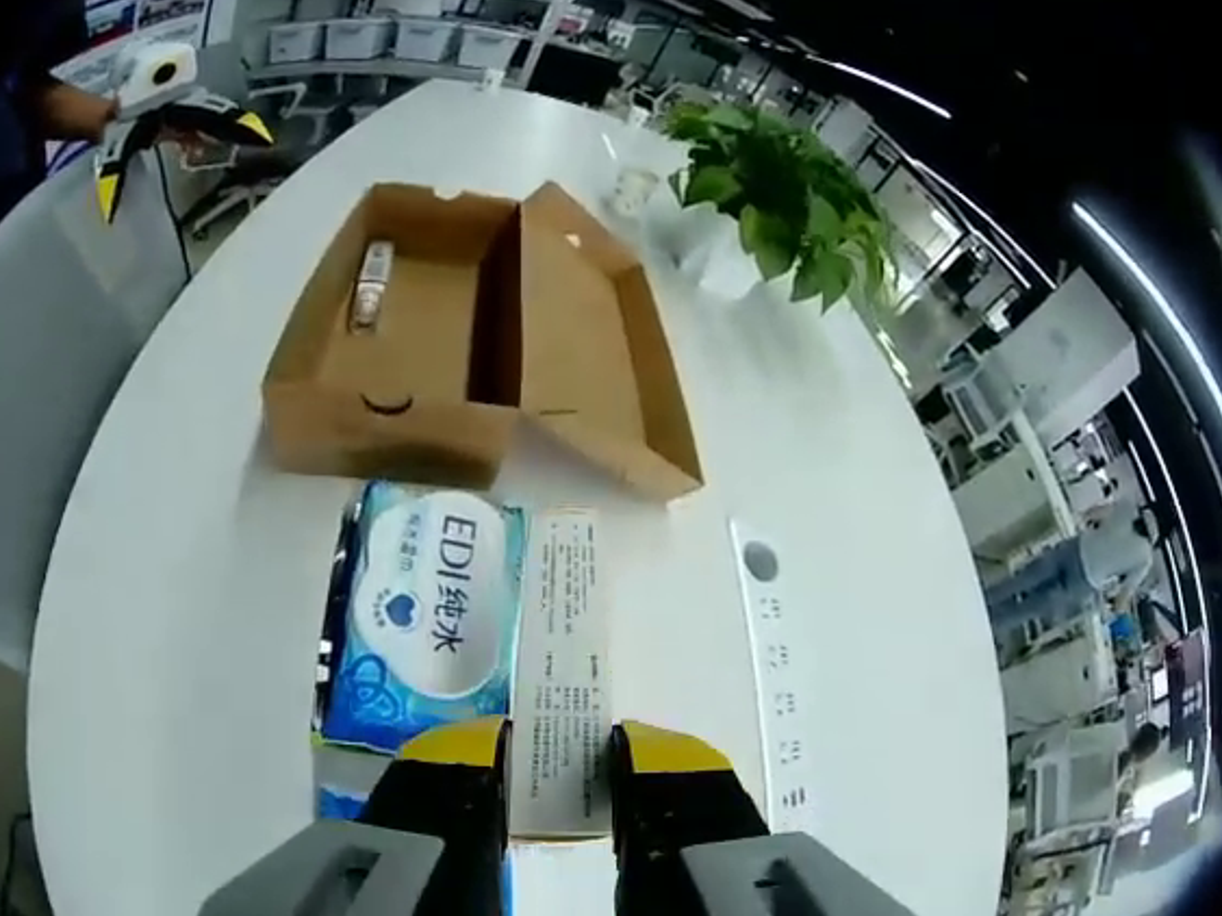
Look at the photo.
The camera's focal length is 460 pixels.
<question>In terms of depth, which comes first from the camera: the green potted plant or the small pale tube?</question>
<answer>The small pale tube.</answer>
<question>In terms of depth, which comes first from the camera: the long white printed carton or the blue-and-white soft tissue pack?</question>
<answer>The long white printed carton.</answer>
<question>teleop here, will the long white printed carton fit between the pads at 6 centimetres open?</question>
<answer>Yes.</answer>
<question>Next, the distance between the long white printed carton at (558, 654) and the white oval table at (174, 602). I need it in cm.</question>
<answer>26.2 centimetres.</answer>
